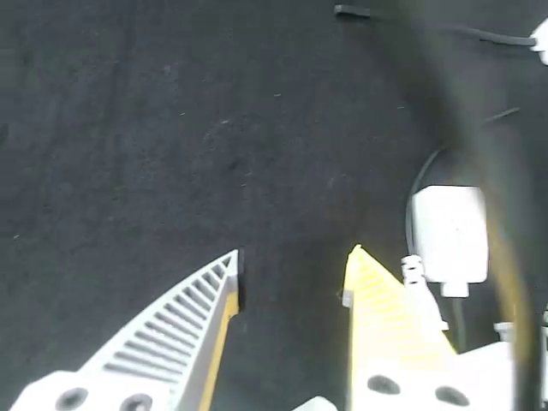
Q: Can you estimate how long the white socket is?
A: About 0.056m.
Q: How wide is the white socket where the fingers would close on it?
A: 0.036m wide.
Q: Let me know the depth of the white socket.
A: Around 0.194m.
